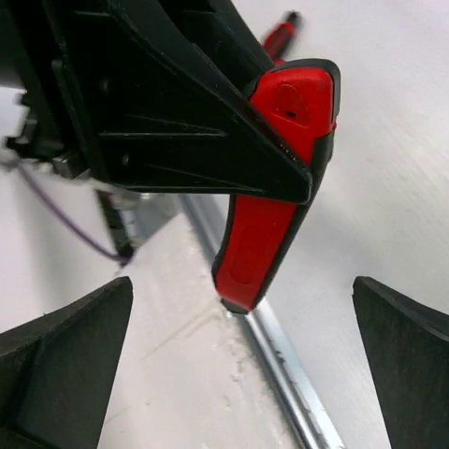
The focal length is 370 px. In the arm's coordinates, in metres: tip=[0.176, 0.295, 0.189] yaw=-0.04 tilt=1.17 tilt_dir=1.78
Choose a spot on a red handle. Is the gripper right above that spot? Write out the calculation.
Red handle: pixel (268, 224)
Going straight down, the gripper lands at: (359, 306)
Error right in the picture ≈ 0.011 m (measured in the arm's xy plane; from this camera angle, the point appears left of the landing spot)
Error up in the picture ≈ 0.024 m
Picture right, in the arm's axes = (cos(yaw), sin(yaw)) = (cos(-0.04), sin(-0.04)) = (0.999, -0.040)
Picture up, in the arm's axes = (-sin(yaw), cos(yaw)) = (0.040, 0.999)
Move = error right × picture right + error up × picture up = 0.011 × (0.999, -0.040) + 0.024 × (0.040, 0.999) = (0.012, 0.024) m
Goal = tip + move = (0.176, 0.295) + (0.012, 0.024) = (0.188, 0.319) m
Distance to move = √(0.012² + 0.024²) = 0.027 m
Lined up (within 0.02 m)? 0.027 ≥ 0.02, so no
